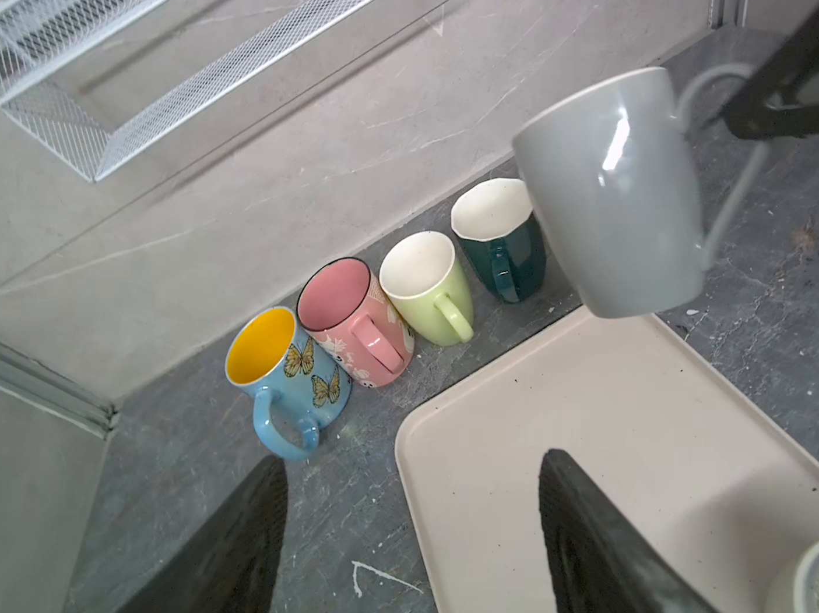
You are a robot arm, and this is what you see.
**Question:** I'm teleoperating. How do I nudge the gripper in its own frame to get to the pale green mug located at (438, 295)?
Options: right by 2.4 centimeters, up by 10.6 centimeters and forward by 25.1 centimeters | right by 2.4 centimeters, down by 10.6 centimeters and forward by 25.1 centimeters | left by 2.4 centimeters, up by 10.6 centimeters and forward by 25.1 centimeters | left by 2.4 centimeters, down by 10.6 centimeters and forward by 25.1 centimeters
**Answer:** right by 2.4 centimeters, down by 10.6 centimeters and forward by 25.1 centimeters

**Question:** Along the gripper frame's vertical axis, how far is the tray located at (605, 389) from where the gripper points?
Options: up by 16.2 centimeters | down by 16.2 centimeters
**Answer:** down by 16.2 centimeters

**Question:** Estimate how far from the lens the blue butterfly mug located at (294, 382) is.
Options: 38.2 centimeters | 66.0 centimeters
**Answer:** 38.2 centimeters

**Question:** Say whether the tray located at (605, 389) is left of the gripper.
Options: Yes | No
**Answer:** No

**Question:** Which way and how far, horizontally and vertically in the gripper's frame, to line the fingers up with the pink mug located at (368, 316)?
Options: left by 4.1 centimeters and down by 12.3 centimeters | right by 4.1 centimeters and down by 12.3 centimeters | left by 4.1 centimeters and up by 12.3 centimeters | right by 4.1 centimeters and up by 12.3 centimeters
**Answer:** left by 4.1 centimeters and down by 12.3 centimeters

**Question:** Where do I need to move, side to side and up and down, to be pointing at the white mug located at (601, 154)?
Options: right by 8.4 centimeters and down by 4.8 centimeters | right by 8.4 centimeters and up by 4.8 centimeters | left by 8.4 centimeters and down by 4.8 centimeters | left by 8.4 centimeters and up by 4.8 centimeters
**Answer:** right by 8.4 centimeters and up by 4.8 centimeters

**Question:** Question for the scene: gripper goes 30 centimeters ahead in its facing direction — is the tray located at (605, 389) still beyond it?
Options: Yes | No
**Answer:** No

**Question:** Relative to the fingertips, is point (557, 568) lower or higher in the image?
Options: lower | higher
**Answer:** lower

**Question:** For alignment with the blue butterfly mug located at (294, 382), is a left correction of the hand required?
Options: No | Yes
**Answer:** Yes

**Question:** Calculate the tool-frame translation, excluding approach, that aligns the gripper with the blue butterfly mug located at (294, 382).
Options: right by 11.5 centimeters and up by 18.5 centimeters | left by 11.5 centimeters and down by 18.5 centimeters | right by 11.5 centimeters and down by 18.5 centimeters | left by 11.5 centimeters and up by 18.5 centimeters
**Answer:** left by 11.5 centimeters and down by 18.5 centimeters

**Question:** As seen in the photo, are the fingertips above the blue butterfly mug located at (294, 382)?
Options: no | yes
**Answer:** no

